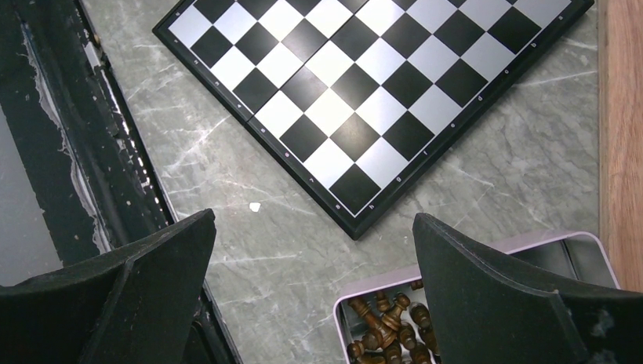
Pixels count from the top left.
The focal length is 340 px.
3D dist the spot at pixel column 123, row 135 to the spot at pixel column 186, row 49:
0.108 m
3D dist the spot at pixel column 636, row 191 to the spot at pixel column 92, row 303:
0.346 m
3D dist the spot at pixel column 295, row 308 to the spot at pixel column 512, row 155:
0.229 m
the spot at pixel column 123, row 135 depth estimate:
0.341 m
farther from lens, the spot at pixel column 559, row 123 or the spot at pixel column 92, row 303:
the spot at pixel column 559, row 123
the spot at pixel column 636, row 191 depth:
0.258 m
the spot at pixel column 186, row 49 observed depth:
0.324 m
